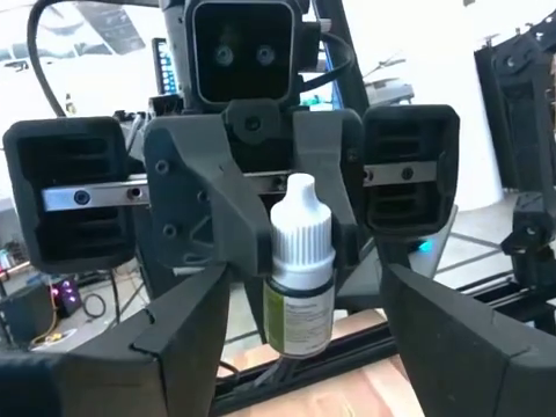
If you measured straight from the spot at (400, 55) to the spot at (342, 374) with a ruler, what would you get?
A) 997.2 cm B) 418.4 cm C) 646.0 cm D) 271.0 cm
B) 418.4 cm
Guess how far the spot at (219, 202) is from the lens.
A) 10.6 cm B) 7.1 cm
A) 10.6 cm
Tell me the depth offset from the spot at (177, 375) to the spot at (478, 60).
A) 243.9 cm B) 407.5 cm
B) 407.5 cm
